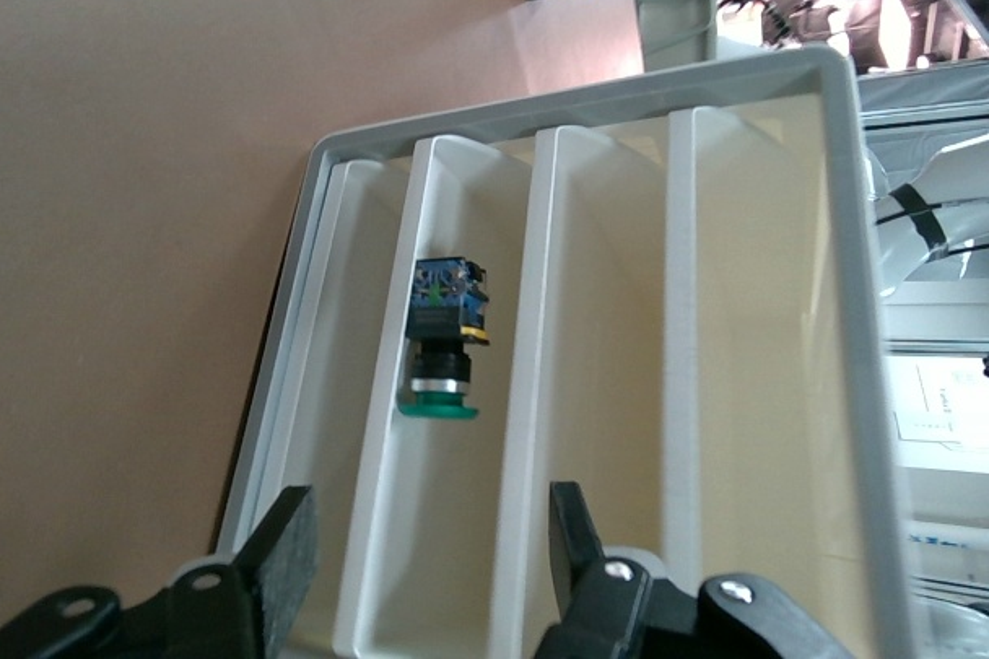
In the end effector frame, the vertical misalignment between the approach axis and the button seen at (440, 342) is 1.7 centimetres up.
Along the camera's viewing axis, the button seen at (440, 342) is 30.7 centimetres out.
